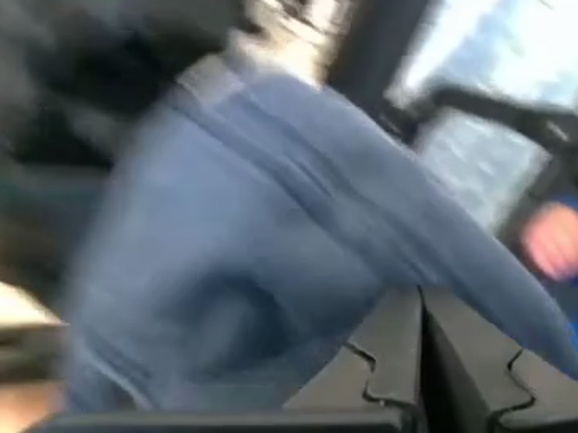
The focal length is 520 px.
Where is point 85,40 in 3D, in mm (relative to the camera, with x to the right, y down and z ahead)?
(-65, -57, 180)

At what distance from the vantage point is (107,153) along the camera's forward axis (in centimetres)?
18.8

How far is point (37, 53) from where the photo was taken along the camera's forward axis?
0.185 m

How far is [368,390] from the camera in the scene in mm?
62

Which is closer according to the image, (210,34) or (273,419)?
(273,419)

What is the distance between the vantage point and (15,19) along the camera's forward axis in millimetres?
194

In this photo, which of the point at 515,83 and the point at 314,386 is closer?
the point at 314,386

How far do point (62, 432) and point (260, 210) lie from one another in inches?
3.29

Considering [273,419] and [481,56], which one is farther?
[481,56]

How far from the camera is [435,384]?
0.275ft

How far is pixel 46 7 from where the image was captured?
0.190 meters

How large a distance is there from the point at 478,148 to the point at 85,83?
237.8 centimetres

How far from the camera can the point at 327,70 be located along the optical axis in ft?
1.821

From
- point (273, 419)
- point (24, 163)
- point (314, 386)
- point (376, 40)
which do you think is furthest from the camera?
point (376, 40)

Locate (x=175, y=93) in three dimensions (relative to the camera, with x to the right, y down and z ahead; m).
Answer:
(-0.042, -0.047, 0.208)

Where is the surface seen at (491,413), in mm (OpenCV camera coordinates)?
(24, 24, 58)

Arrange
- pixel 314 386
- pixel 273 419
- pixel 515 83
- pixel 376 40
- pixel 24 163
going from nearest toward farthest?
pixel 273 419
pixel 314 386
pixel 24 163
pixel 376 40
pixel 515 83

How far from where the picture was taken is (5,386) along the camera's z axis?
62.6 centimetres

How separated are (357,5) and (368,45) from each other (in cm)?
4.3

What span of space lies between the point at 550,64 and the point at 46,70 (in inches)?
92.01

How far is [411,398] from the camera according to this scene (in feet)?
0.201

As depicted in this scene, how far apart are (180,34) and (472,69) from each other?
239.8 cm
